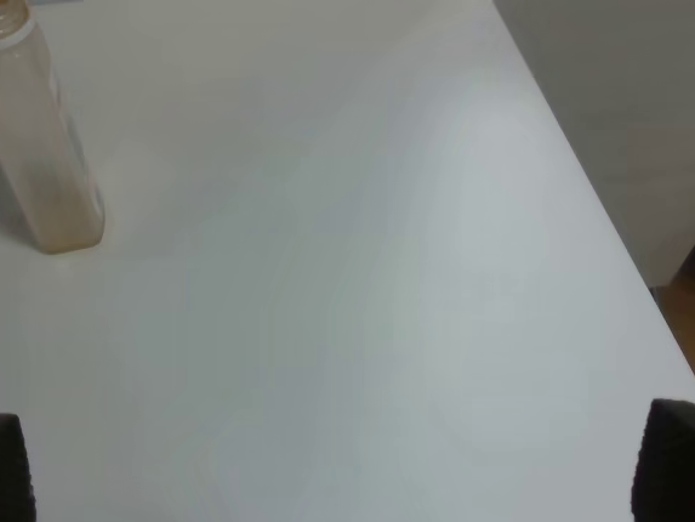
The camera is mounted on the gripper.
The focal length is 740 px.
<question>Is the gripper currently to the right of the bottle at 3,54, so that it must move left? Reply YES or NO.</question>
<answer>YES</answer>
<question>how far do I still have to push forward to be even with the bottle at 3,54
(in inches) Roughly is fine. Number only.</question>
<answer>11</answer>
